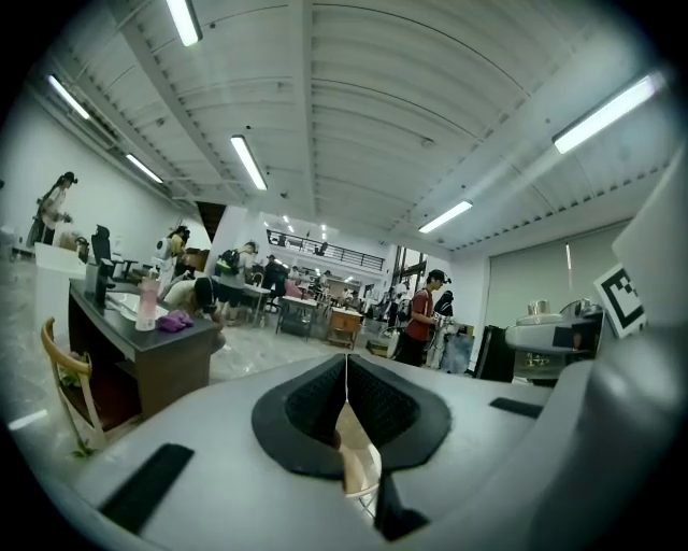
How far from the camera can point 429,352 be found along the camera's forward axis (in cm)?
296.4

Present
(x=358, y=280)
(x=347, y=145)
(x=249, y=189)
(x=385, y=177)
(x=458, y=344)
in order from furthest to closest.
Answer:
(x=358, y=280) > (x=249, y=189) > (x=458, y=344) > (x=385, y=177) > (x=347, y=145)

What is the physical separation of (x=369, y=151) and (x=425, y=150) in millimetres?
682

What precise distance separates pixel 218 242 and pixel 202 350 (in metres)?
3.926

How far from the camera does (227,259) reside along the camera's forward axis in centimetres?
202.9

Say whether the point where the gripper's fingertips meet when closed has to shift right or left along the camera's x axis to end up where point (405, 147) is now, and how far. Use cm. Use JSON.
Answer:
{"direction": "right", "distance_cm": 71.7}

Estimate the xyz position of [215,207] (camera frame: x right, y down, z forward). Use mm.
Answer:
(-3664, -1911, 3719)

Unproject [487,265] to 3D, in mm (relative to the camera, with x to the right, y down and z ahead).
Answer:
(3199, -199, 2938)

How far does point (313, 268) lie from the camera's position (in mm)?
5542

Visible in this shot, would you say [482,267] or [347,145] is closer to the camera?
[347,145]

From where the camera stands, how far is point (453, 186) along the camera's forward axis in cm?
190.5

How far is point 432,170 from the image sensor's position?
5.787 ft

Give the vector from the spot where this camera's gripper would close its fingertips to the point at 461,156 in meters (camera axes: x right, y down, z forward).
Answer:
(1.356, -1.423, 1.285)

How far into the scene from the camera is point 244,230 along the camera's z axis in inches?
135.04

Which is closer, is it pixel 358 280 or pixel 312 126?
pixel 312 126

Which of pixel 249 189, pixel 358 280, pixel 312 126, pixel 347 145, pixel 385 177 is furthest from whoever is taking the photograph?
pixel 358 280

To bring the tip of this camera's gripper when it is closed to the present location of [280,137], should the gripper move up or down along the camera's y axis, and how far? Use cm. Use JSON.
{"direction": "up", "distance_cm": 187.7}

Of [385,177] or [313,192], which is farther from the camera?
[313,192]

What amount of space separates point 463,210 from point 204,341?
2881 mm

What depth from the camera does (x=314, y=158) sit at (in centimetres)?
204.4

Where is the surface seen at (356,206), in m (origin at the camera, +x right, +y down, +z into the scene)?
(0.242, -1.373, 3.119)

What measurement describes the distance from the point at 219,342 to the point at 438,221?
318.4 cm

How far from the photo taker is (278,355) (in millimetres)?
2043

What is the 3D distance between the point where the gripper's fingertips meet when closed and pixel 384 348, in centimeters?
350.4

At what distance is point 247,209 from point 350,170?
2.790 meters

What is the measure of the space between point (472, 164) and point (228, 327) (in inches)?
170.14

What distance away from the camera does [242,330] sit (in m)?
2.515
